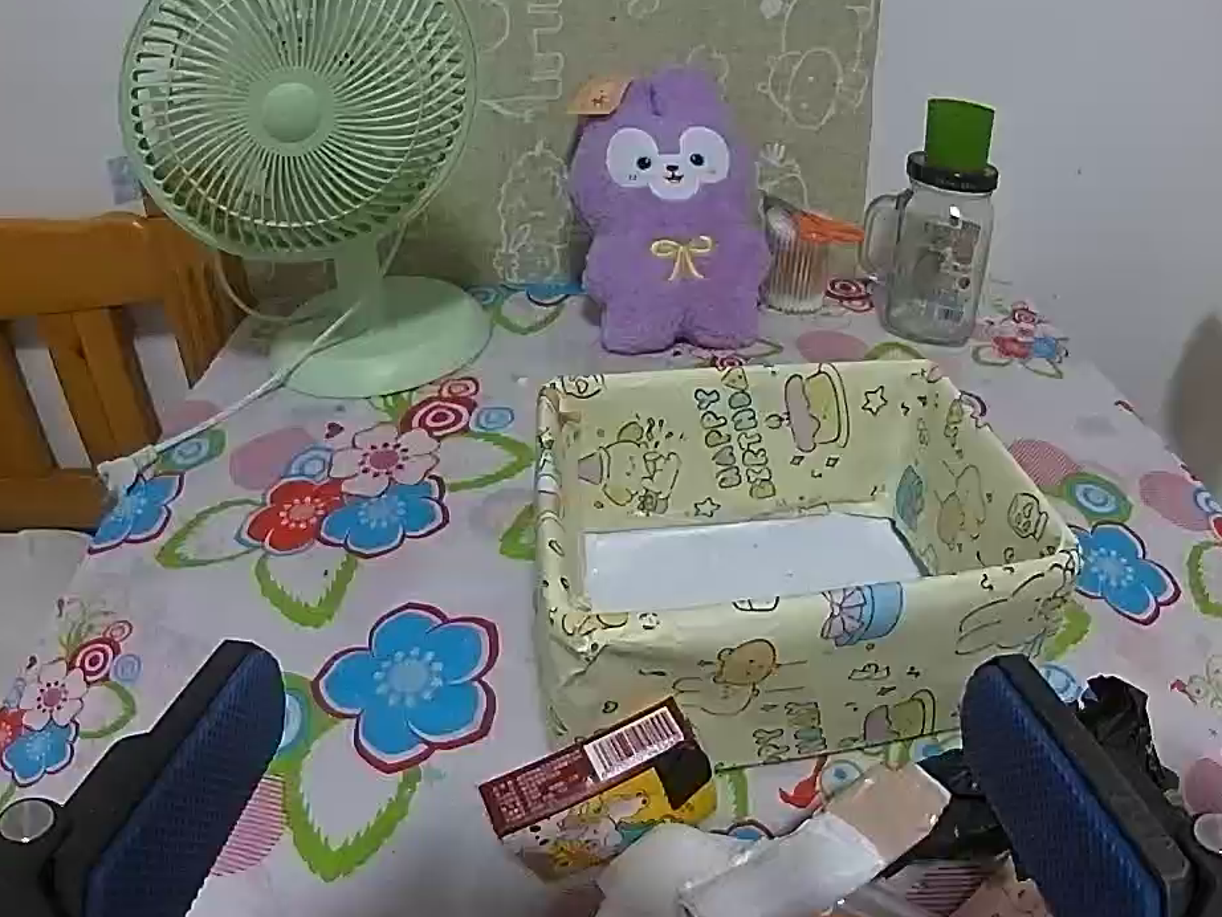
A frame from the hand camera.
To fix the centring error on the mint-green desk fan at (298,111), should the camera be rotated left or right?
Left

With x increasing rightward, is the step dx from the image centre to the mint-green desk fan at (298,111) positive?
No

